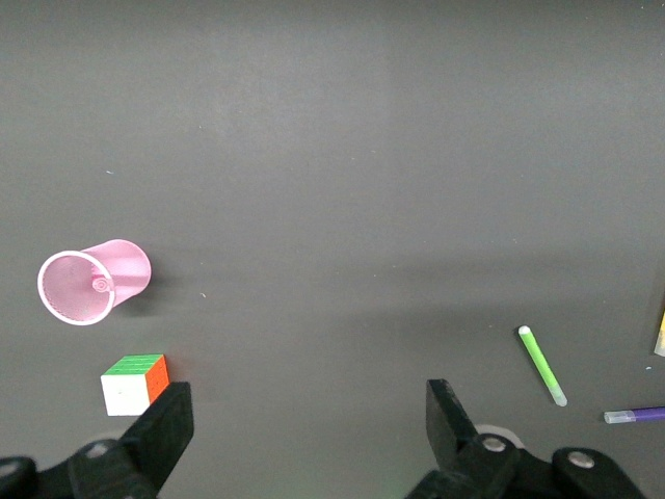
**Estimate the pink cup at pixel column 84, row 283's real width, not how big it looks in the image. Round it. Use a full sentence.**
To fit around the pink cup at pixel column 84, row 283, the fingers should spread 0.08 m.

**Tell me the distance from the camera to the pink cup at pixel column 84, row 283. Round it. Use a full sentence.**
Seen from the camera, the pink cup at pixel column 84, row 283 lies at a depth of 0.52 m.

